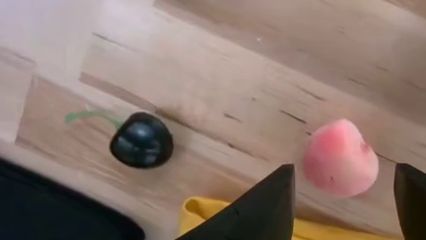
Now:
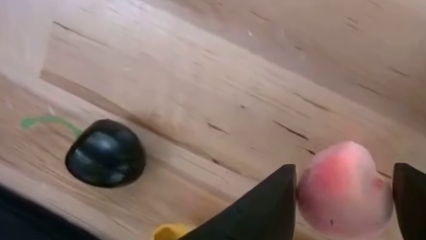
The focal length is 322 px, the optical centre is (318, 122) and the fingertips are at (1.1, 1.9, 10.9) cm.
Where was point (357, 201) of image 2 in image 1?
[351, 165]
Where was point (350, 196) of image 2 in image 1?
[346, 160]
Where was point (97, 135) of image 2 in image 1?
[135, 125]
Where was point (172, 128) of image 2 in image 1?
[194, 119]
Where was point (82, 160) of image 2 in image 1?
[124, 145]
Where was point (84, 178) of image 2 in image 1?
[124, 159]
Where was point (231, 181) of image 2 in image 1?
[243, 161]
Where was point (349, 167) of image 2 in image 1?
[343, 137]
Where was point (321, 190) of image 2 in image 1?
[323, 157]
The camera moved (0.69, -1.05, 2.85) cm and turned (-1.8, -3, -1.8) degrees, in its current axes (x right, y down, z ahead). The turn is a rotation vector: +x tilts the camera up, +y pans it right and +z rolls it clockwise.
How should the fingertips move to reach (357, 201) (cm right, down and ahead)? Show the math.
In image 1: (351, 165)
Lens distortion: small
Corrected for the turn = (351, 165) rotated by (1.8, 3, 1.8) degrees = (367, 156)
Disparity in y = 156 - 201 = -45 px
Pixels from centre = 156 - 122 = 34 px
Depth = (focal length * move down - pixels from centre * move ahead) / disparity = (322 * (-1.05) - 34 * 2.85) / (-45) = (-338.1 - 96.9) / (-45) = -435 / (-45) = 9.7 cm
Right of the camera = (x - centre x) * depth / focal length = (357 - 318) * 9.7 / 322 = 1.2 cm
Down from the camera = (y - centre y) * depth / focal length = (201 - 122) * 9.7 / 322 = 2.4 cm
From the fingertips = (right, down, depth) - fingertips = (1.2, 2.4, 9.7) - (1.1, 1.9, 10.9) = (0.1, 0.5, -1.2) cm
Between the fingers? yes
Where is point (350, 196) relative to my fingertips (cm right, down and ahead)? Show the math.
In image 1: (346, 160)
Lens distortion: small
Corrected for the turn = (346, 160) rotated by (1.8, 3, 1.8) degrees = (362, 151)
Disparity in y = 151 - 196 = -45 px
Pixels from centre = 151 - 122 = 29 px
Depth = (focal length * move down - pixels from centre * move ahead) / disparity = (322 * (-1.05) - 29 * 2.85) / (-45) = (-338.1 - 82.65) / (-45) = -420.75 / (-45) = 9.3 cm
Right of the camera = (x - centre x) * depth / focal length = (350 - 318) * 9.3 / 322 = 0.9 cm
Down from the camera = (y - centre y) * depth / focal length = (196 - 122) * 9.3 / 322 = 2.1 cm
From the fingertips = (right, down, depth) - fingertips = (0.9, 2.1, 9.3) - (1.1, 1.9, 10.9) = (-0.2, 0.2, -1.6) cm
Between the fingers? yes
